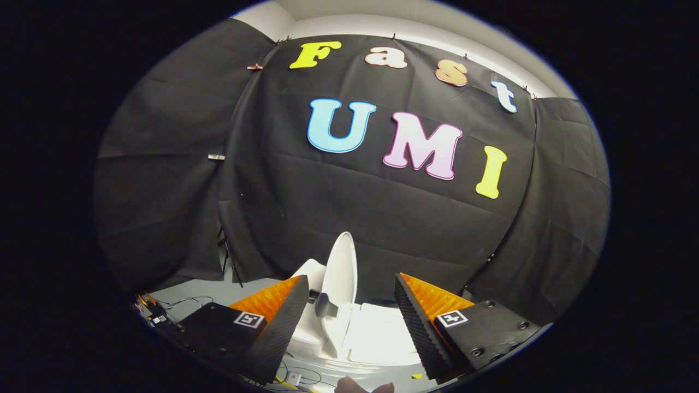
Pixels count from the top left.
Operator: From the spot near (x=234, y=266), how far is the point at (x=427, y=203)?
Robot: About 61.6 inches
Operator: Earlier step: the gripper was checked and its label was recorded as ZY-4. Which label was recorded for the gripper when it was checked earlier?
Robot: ZY-4
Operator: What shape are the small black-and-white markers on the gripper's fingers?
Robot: Square
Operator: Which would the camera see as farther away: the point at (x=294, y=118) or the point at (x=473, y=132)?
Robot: The point at (x=294, y=118)
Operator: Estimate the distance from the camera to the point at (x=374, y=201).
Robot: About 35.5 inches
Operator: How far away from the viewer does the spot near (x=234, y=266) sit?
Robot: About 44.2 inches
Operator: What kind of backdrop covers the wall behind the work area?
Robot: Black cloth curtains
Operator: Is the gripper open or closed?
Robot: The gripper is open.
